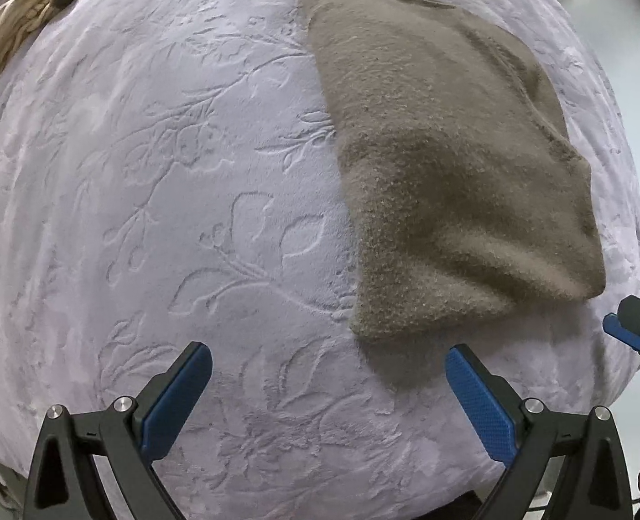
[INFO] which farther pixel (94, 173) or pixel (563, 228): Pixel (563, 228).
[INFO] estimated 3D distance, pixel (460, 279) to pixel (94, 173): 270mm.
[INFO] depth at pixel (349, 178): 163mm.
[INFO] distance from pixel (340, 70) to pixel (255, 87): 65mm.
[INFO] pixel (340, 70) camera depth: 165mm.
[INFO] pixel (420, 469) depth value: 163mm.
